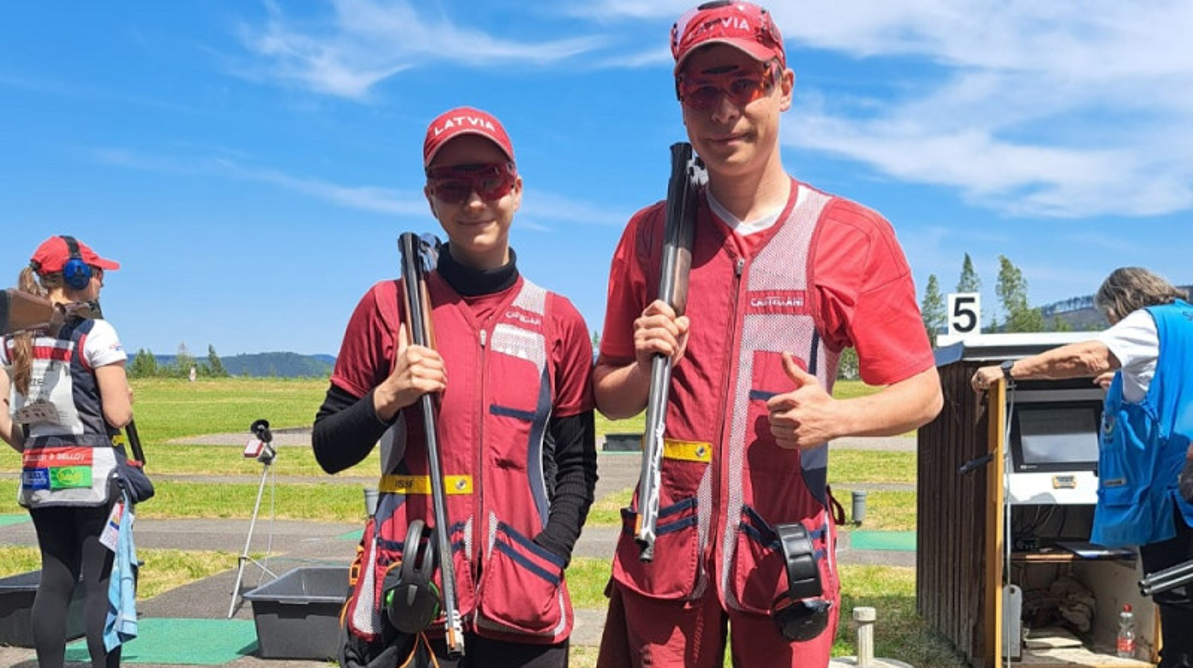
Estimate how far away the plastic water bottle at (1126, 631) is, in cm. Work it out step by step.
Endpoints: (1126, 604), (1126, 658)
Actual size ≈ 34.6 cm
Size in the image = 658 − 604 = 54 px
Focal length ≈ 1000 px
Distance from the camera = focal length × actual size / size in the image = 1000 × 34.6 / 54 = 640.7 cm
